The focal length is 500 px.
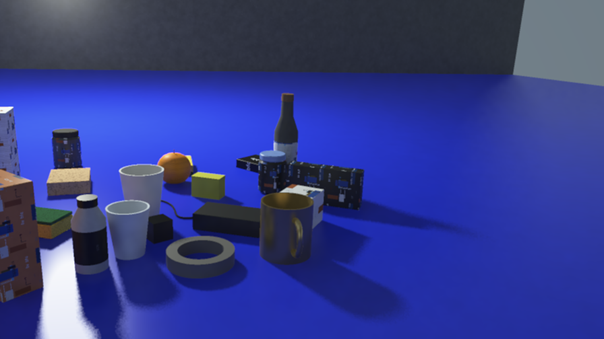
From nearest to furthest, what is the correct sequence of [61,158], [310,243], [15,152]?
[310,243]
[15,152]
[61,158]

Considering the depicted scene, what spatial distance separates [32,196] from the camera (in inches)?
27.40

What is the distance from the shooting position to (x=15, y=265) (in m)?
0.695

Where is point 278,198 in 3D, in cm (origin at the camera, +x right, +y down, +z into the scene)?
(-4.3, 5.1, 90.0)

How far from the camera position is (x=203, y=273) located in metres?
0.783

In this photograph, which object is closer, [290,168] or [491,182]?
[290,168]

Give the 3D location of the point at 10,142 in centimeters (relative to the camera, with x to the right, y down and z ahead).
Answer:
(-66.5, -6.1, 114.2)

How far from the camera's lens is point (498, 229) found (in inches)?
41.15

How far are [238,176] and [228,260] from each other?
0.540 m

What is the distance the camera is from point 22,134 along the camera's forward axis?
1.689 m

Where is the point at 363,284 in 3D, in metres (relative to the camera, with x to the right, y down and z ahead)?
(0.097, 0.182, 0.789)

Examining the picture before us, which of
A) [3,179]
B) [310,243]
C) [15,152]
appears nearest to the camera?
[3,179]

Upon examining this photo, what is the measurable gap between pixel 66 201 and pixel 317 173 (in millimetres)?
550

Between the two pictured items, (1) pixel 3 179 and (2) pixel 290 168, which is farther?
(2) pixel 290 168

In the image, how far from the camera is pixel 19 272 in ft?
2.303

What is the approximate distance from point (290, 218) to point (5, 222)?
407 mm

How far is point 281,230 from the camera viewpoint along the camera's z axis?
0.827 m

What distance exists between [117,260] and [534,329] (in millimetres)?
645

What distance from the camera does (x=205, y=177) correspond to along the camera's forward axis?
1.136 m

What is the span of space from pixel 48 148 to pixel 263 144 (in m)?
0.665

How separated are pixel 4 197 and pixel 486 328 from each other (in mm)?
672

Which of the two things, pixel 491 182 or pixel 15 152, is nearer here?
pixel 15 152

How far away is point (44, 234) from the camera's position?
89.5cm
